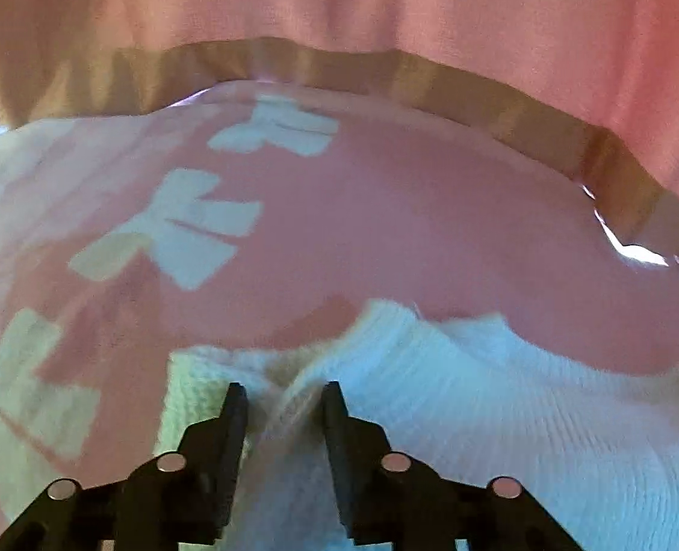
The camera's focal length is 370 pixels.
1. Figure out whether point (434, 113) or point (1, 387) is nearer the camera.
point (1, 387)
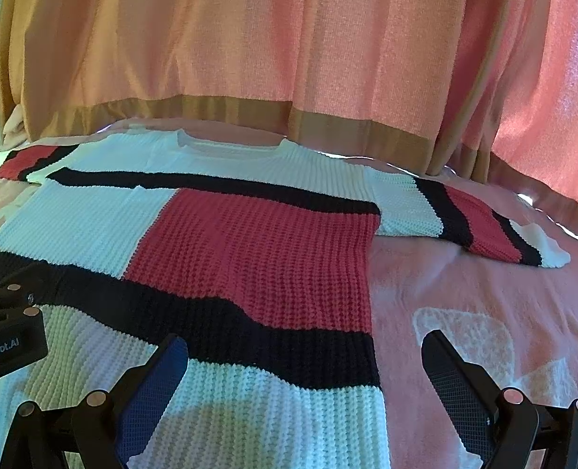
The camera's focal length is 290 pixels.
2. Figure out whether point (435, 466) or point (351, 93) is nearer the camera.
point (435, 466)
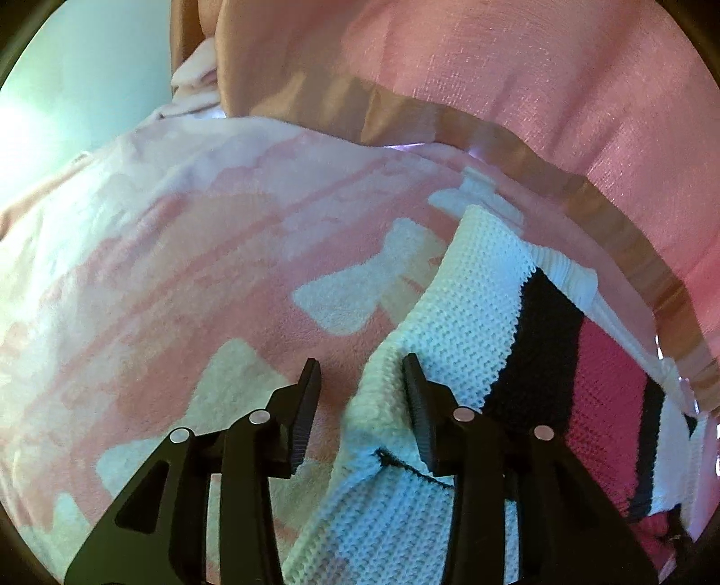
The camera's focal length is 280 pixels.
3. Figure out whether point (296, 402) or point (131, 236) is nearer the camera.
point (296, 402)
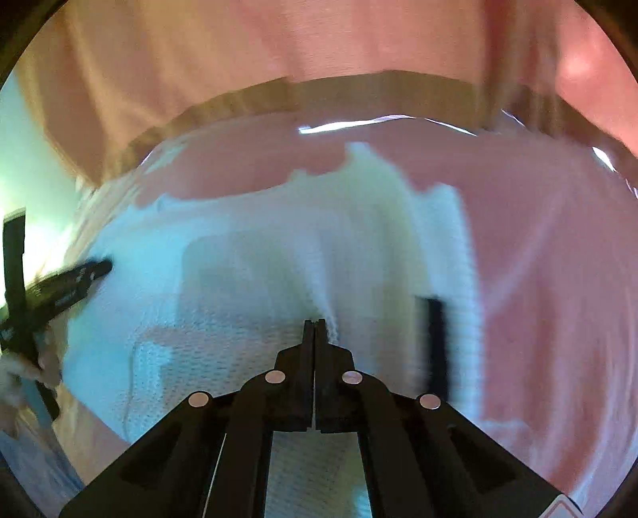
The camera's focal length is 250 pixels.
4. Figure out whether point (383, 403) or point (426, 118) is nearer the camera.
point (383, 403)
